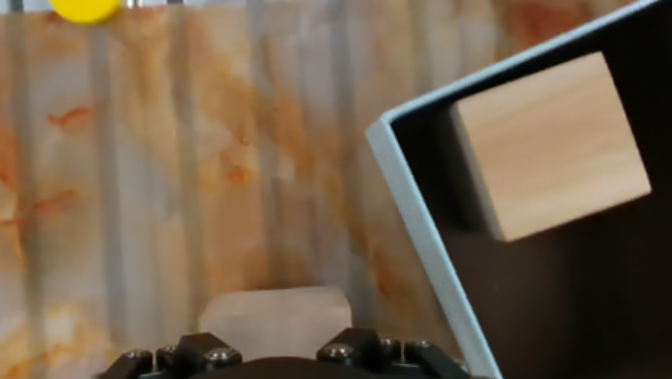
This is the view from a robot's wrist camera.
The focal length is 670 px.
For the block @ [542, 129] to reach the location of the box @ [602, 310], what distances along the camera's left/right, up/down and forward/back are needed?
Right 4.5 cm, down 8.1 cm, forward 4.6 cm.
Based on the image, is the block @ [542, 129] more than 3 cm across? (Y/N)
Y.
